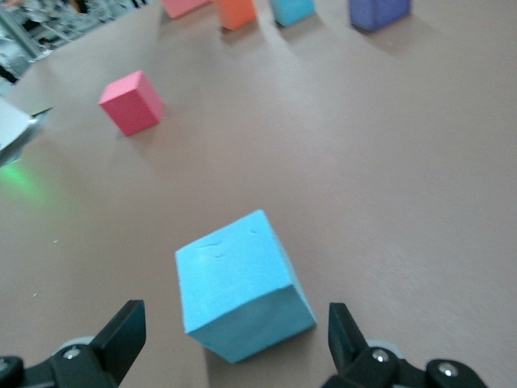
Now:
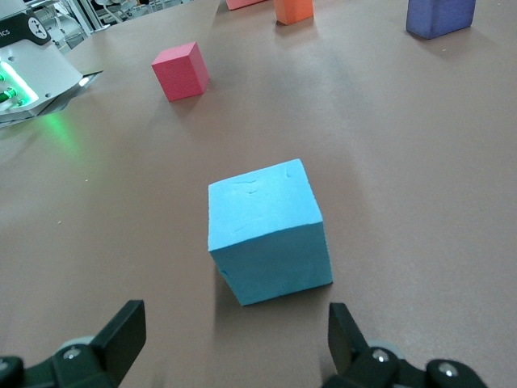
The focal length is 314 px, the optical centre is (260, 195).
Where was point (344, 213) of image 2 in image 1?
[317, 244]
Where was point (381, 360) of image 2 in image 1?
on the gripper
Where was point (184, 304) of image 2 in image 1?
[176, 369]
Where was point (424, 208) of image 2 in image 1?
[392, 226]
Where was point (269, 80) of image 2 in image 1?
[223, 98]
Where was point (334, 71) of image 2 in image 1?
[286, 80]
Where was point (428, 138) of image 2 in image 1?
[387, 147]
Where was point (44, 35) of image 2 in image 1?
out of view
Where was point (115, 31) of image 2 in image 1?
[58, 57]
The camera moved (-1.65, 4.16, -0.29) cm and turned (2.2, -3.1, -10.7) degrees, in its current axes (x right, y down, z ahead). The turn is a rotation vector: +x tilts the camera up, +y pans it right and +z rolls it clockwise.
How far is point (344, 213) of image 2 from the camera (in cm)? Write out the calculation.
In image 1: (317, 244)
Lens distortion: small
With the camera's turn undone = (317, 244) rotated by (-2.2, 3.1, 10.7) degrees = (324, 268)
Disparity in y = 268 - 213 = 55 px
Pixels from centre = 268 - 195 = 73 px
Depth = (focal length × move down - pixels from centre × move ahead) / disparity = (314 × 4.16 - 73 × (-0.29)) / 55 = (1306.24 - (-21.17)) / 55 = 1327.41 / 55 = 24.1 cm
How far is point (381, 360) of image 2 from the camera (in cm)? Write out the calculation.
In image 1: it moves with the camera, so can't triangulate
Estimated depth ≈ 10.1 cm
